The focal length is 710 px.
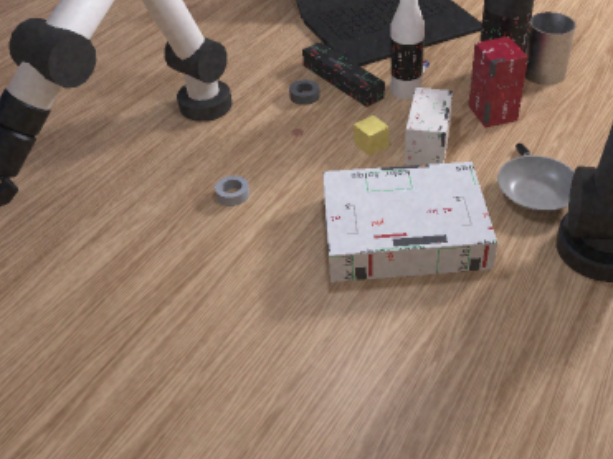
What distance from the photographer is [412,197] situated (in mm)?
1028

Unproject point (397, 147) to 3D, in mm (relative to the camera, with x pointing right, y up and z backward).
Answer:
(157, 140, -1200)

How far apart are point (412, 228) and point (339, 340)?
0.188 metres

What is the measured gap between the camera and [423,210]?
3.302ft

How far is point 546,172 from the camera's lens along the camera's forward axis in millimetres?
1113

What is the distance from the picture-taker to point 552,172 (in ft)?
3.638

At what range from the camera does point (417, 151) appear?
1139 mm

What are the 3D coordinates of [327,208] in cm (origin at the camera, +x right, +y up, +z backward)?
(3.3, 3.0, -102.3)

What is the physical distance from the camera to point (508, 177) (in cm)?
110.6

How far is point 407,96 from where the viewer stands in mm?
1296

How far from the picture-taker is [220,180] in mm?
1140

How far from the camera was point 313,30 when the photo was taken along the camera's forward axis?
58.38 inches

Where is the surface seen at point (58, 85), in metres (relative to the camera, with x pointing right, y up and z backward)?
(-0.316, 0.187, -0.948)
